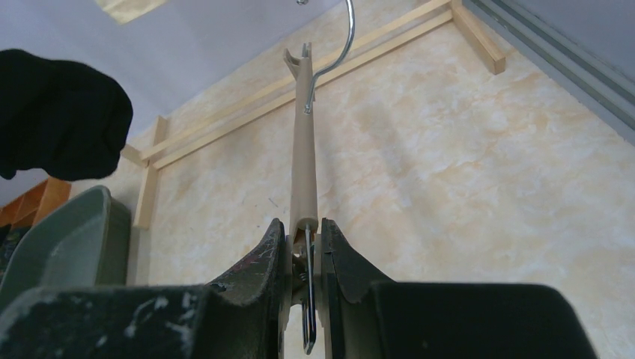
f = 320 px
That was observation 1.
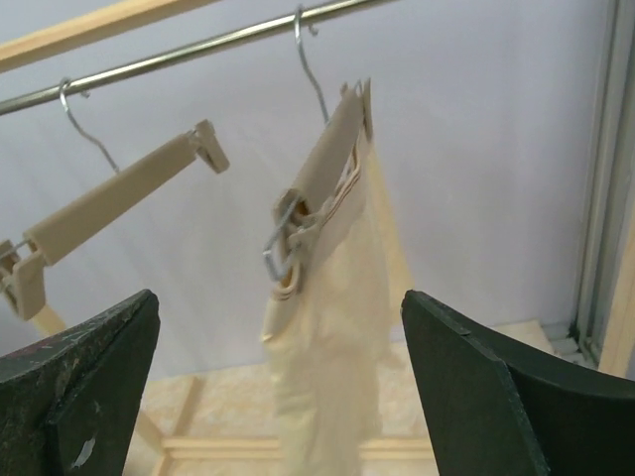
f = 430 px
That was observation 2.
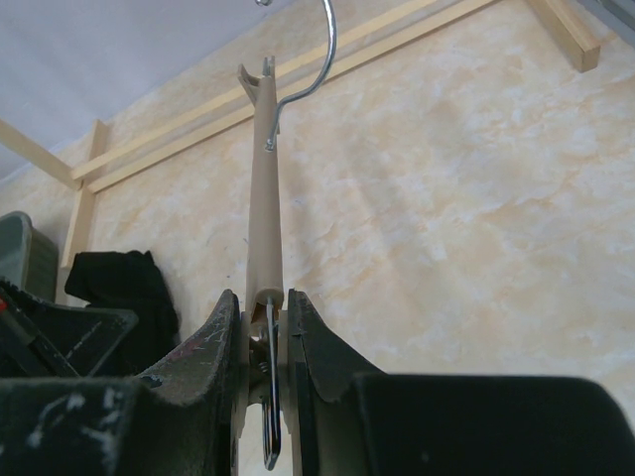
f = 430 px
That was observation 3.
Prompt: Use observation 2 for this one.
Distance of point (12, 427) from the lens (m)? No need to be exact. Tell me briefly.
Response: 0.07 m, roughly.

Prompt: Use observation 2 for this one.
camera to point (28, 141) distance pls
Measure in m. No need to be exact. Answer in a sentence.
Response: It's about 0.54 m away.

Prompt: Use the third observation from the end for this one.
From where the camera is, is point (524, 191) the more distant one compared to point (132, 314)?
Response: Yes.

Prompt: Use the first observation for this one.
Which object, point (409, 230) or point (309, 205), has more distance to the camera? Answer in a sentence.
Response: Point (409, 230) is more distant.

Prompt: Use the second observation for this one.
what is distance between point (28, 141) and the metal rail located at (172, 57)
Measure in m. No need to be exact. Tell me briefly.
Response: Approximately 0.39 m.

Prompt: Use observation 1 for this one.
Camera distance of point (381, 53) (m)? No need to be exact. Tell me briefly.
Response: About 0.50 m.

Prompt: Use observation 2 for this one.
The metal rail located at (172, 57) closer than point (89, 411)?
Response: No.

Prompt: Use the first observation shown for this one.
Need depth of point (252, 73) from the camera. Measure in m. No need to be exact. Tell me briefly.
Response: Roughly 0.65 m from the viewpoint.

